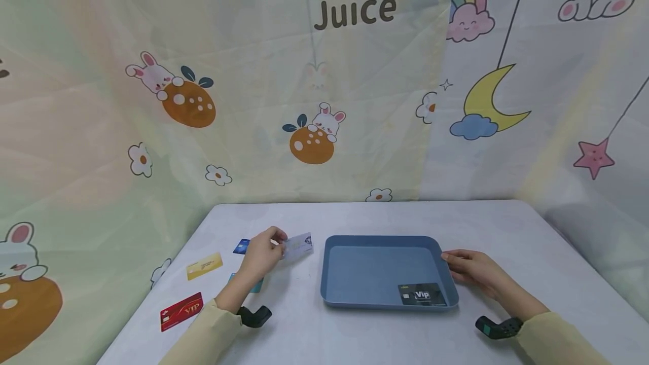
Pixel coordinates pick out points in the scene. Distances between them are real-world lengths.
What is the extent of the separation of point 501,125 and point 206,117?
2.506 feet

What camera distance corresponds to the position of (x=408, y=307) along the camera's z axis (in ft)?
1.57

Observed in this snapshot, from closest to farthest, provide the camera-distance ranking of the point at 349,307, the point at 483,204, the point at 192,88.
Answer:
the point at 349,307
the point at 192,88
the point at 483,204

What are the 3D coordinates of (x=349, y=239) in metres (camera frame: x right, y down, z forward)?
(0.065, 0.158, 0.583)

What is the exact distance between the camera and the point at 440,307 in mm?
470

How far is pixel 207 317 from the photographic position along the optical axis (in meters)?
0.37

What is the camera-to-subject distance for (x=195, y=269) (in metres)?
0.61

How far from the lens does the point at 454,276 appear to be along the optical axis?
499mm

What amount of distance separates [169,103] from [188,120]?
0.193 feet

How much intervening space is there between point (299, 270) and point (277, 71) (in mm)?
540

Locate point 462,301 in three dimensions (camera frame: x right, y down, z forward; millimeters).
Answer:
(277, 264, 470)

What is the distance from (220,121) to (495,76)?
0.68 meters

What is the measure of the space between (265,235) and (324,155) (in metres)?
0.31

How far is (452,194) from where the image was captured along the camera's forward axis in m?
0.75

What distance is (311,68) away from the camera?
0.56 meters

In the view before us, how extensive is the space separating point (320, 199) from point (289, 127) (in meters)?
0.29

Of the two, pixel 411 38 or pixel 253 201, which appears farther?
pixel 253 201

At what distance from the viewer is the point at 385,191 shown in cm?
77.5

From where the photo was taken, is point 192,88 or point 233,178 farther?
point 233,178

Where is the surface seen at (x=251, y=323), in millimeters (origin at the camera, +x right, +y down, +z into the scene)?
(-129, 283, 427)

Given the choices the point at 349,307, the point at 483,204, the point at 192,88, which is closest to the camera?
the point at 349,307

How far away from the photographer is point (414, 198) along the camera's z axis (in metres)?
0.80

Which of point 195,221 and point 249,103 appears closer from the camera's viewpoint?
point 249,103
